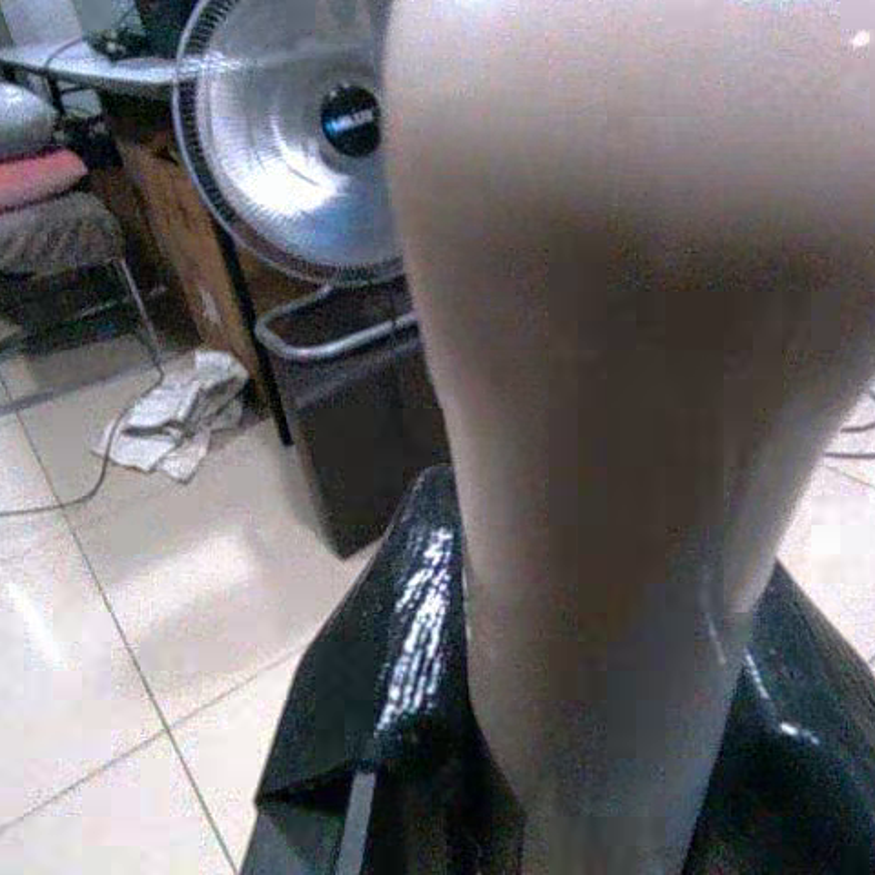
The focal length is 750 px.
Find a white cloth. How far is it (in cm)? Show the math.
Pixel: (164, 432)
Opposite edges: (134, 467), (231, 356)
Size in the image = √((231 − 134)² + (467 − 356)²) = 147 px
Actual size ≈ 27.4 cm
Depth = focal length × actual size ÷ size in the image = 750 × 27.4 ÷ 147 = 139.8 cm
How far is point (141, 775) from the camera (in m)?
0.865
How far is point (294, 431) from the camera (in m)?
1.013
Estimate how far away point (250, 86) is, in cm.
92.1
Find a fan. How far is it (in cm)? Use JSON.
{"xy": [277, 81], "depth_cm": 93.5}
